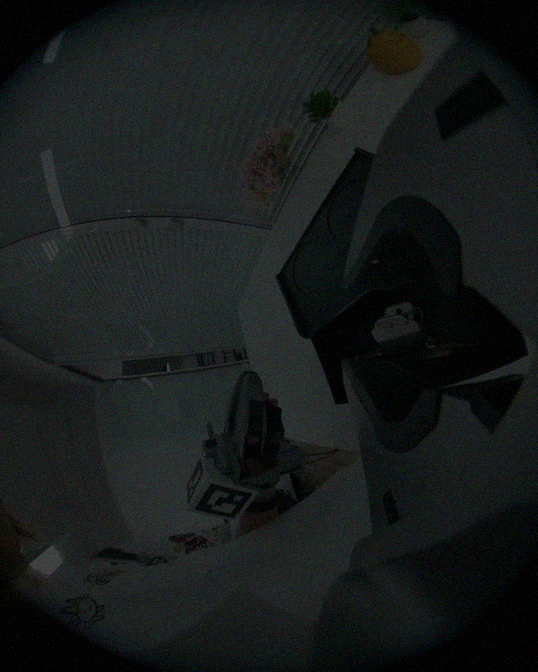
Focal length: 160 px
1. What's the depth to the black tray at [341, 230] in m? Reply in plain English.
The depth is 0.168 metres.
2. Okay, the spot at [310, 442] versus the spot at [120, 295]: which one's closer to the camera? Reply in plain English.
It's the spot at [310, 442].
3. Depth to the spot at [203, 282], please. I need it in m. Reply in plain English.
Maybe 0.591 metres.
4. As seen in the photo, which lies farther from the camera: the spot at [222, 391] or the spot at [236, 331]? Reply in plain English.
The spot at [222, 391] is the farther one.
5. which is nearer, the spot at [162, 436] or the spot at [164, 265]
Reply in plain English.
The nearer one is the spot at [164, 265].
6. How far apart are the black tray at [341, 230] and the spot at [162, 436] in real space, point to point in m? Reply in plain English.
It comes to 2.323 metres.
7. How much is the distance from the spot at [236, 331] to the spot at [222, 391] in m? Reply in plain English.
They're about 1.273 metres apart.
